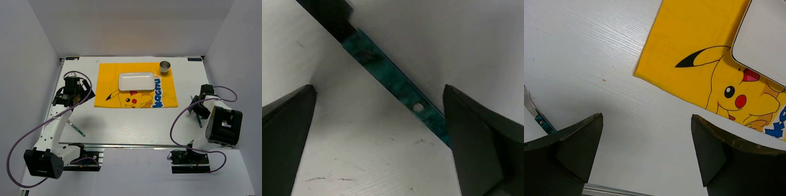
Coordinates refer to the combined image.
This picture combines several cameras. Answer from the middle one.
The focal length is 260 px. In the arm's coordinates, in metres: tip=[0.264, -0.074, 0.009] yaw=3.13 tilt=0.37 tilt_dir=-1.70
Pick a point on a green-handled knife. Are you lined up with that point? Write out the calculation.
Green-handled knife: pixel (383, 74)
Where the gripper would land: (378, 87)
Offset right in the picture ~ 0.003 m
Offset up in the picture ~ 0.011 m
Picture right, in the arm's axes = (cos(yaw), sin(yaw)) = (cos(3.13), sin(3.13)) = (-1.000, 0.012)
Picture up, in the arm's axes = (-sin(yaw), cos(yaw)) = (-0.012, -1.000)
Move = offset right * picture right + offset up * picture up = 0.003 * (-1.000, 0.012) + 0.011 * (-0.012, -1.000) = (-0.003, -0.011) m
New position = tip + move = (0.264, -0.074) + (-0.003, -0.011) = (0.261, -0.085) m
Distance to move = sqrt((-0.003)**2 + (-0.011)**2) = 0.011 m
Lined up (within 0.02 m)? 0.011 < 0.02, so yes
